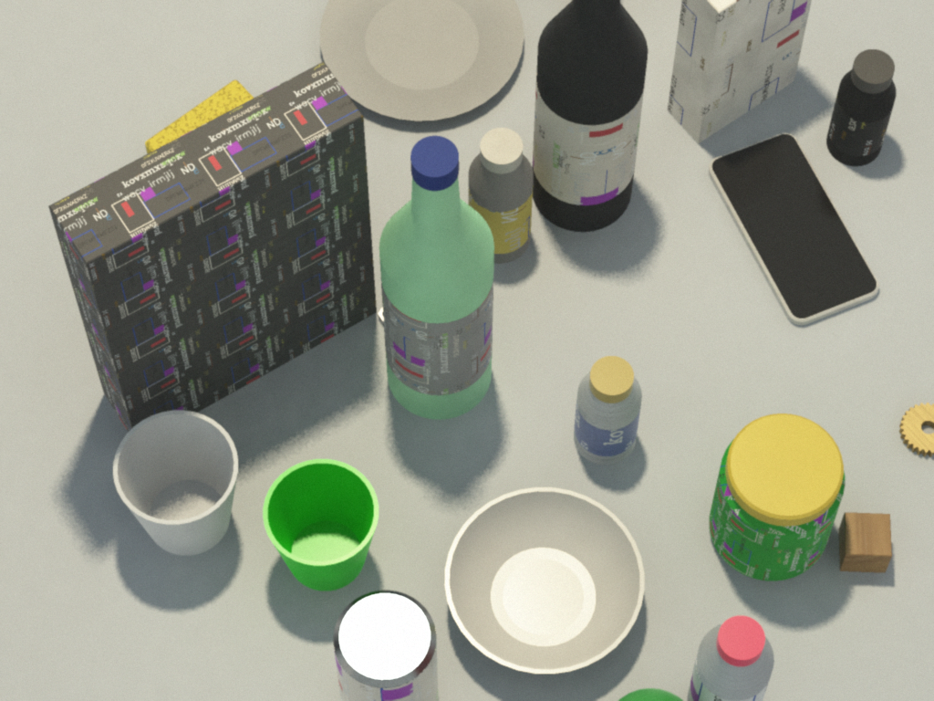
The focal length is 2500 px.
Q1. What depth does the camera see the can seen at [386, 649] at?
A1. 1.59 m

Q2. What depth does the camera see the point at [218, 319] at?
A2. 1.70 m

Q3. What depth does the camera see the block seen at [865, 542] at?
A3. 1.72 m

